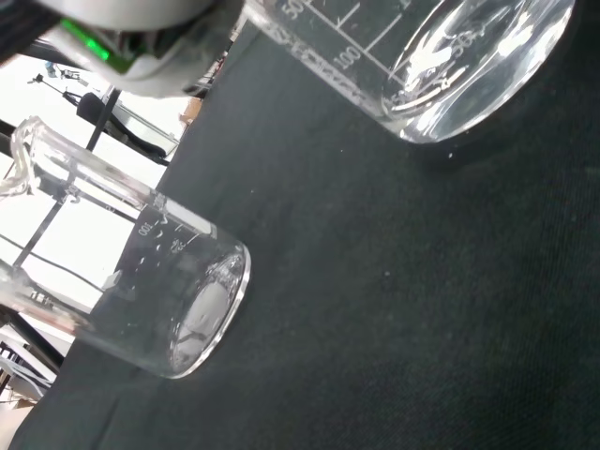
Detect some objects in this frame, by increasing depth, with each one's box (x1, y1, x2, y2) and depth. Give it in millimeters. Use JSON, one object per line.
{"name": "clear glass beaker", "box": [245, 0, 576, 143], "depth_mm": 141}
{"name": "clear glass beaker", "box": [0, 118, 250, 378], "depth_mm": 206}

